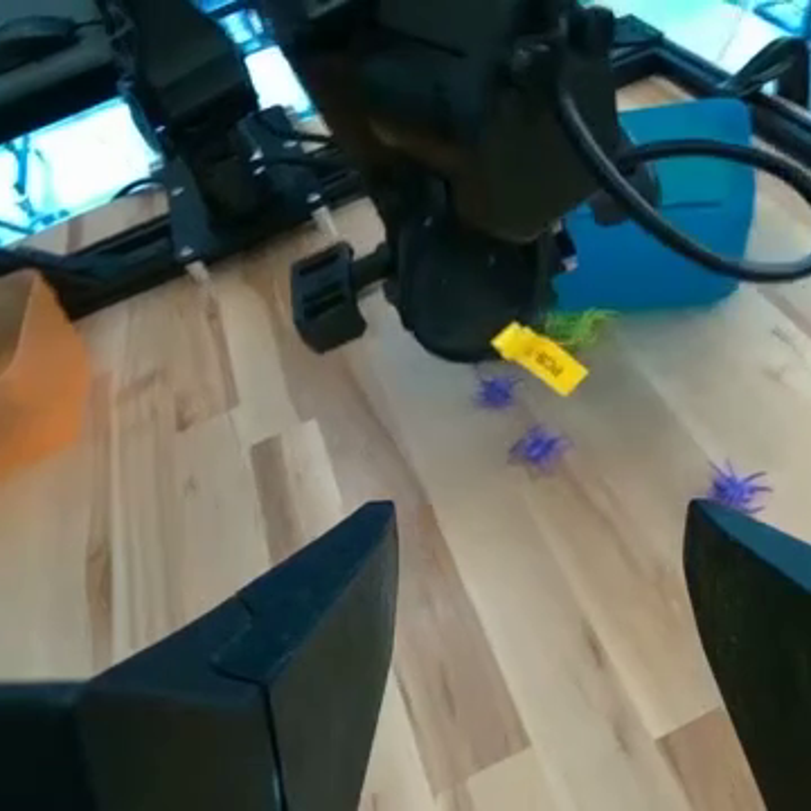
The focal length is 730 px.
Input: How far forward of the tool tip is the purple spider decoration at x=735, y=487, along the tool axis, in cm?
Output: about 21.3 cm
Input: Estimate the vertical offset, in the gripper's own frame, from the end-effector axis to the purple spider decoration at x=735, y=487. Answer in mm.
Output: down: 102 mm
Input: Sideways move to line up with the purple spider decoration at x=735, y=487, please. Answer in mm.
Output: right: 108 mm
